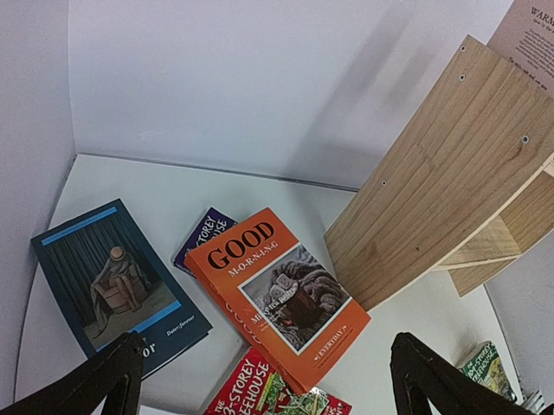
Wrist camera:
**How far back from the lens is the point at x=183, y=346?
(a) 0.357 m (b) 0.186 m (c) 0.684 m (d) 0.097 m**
(a) 0.357 m

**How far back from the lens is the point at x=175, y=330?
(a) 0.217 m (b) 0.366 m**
(b) 0.366 m

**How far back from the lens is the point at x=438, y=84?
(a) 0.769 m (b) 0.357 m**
(b) 0.357 m

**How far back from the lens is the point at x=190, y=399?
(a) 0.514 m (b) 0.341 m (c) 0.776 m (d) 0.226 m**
(b) 0.341 m

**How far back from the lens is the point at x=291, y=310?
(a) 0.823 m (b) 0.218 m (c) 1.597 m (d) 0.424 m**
(d) 0.424 m

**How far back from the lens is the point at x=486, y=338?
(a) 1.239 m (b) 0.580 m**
(b) 0.580 m

